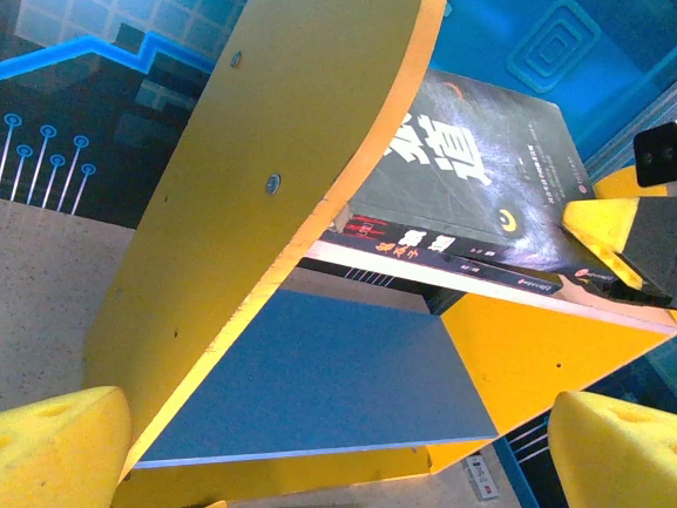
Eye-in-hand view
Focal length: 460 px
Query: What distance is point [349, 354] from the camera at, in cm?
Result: Approx. 56.6 cm.
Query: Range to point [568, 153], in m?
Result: Approx. 0.332 m.
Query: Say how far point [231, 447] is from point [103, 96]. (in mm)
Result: Approx. 426 mm.
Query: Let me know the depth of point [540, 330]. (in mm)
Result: Approx. 620 mm.
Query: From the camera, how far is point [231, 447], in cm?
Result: Approx. 40.0 cm.
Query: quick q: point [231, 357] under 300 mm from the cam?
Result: No.
